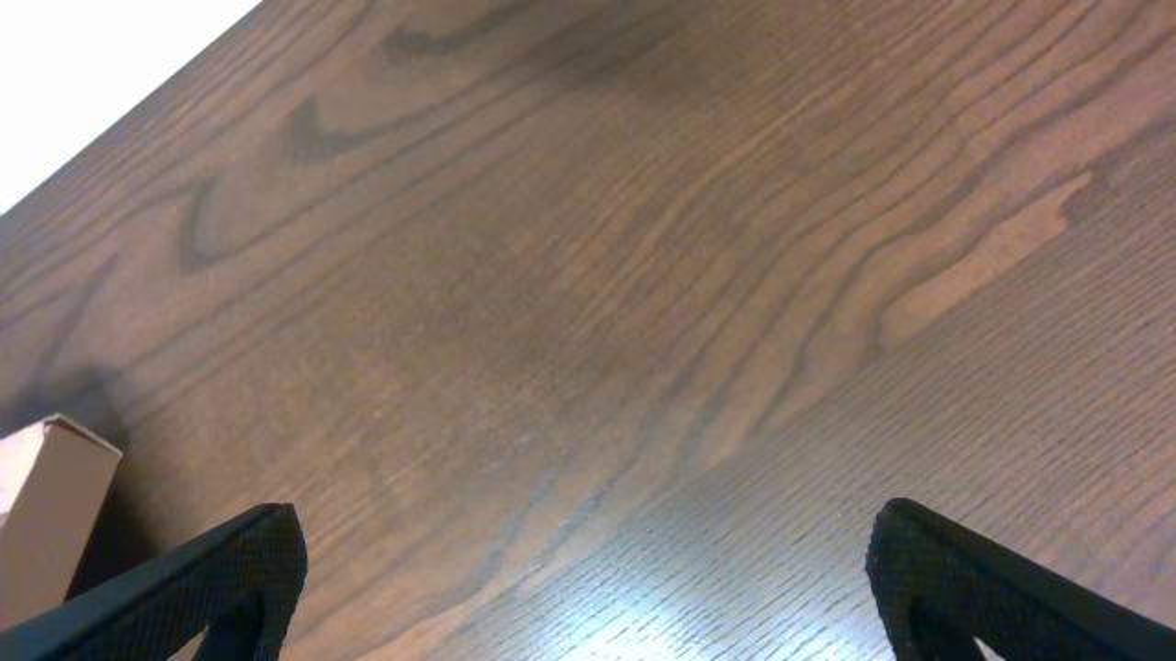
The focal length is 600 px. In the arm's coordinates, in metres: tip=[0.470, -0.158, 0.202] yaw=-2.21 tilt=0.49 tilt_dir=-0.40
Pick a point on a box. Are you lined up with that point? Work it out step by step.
Box: pixel (59, 461)
Going straight down, the gripper lands at: (636, 417)
Offset right in the image ≈ -0.295 m
Offset up in the image ≈ -0.025 m
Image right, in the arm's axes = (cos(yaw), sin(yaw)) = (cos(-2.21), sin(-2.21)) = (-0.597, -0.803)
Image up, in the arm's axes = (-sin(yaw), cos(yaw)) = (0.803, -0.597)
Move = offset right × image right + offset up × image up = -0.295 × (-0.597, -0.803) + (-0.025) × (0.803, -0.597) = (0.156, 0.252) m
Goal = tip + move = (0.470, -0.158) + (0.156, 0.252) = (0.626, 0.094) m
Distance to move = √(0.156² + 0.252²) = 0.296 m
Lined up (within 0.02 m)? 0.296 ≥ 0.02, so no
